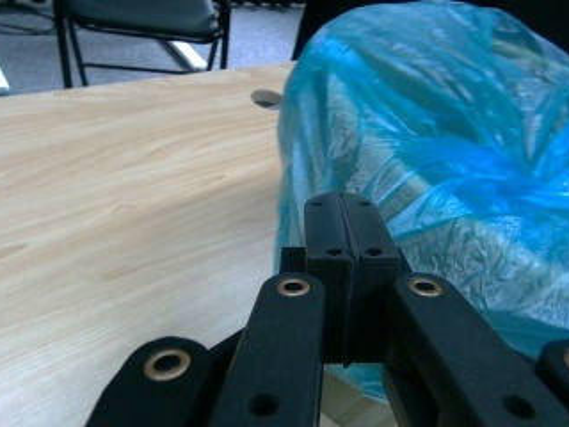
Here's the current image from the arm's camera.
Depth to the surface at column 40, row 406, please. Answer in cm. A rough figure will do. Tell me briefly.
I'd say 22 centimeters.
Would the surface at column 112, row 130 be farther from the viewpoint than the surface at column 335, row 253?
yes
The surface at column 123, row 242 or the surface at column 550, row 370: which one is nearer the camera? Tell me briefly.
The surface at column 550, row 370, it seems.
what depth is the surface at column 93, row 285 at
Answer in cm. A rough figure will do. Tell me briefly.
I'd say 28 centimeters.
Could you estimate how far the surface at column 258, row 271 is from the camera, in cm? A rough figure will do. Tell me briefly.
Roughly 32 centimeters.
